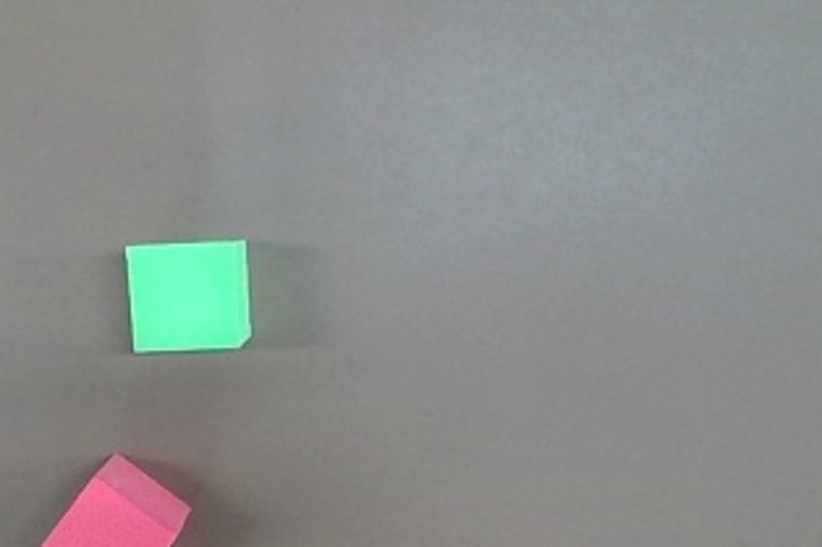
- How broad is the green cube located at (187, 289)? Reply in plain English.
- Roughly 0.065 metres.
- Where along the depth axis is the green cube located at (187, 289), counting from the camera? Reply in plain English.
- Roughly 0.568 metres.
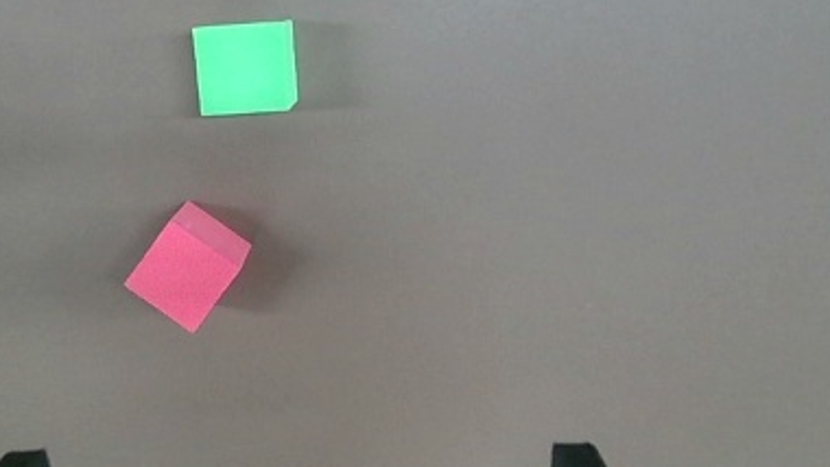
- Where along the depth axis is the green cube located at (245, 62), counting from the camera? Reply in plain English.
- Roughly 0.567 metres.
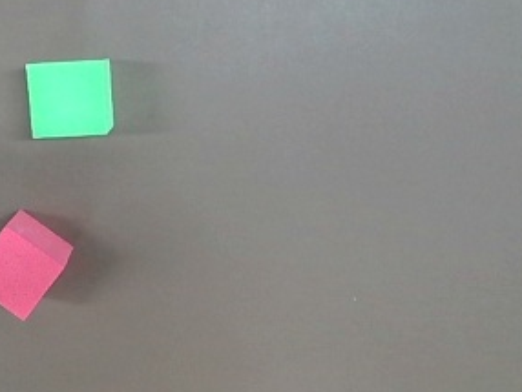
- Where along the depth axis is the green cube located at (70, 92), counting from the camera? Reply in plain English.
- Roughly 0.563 metres.
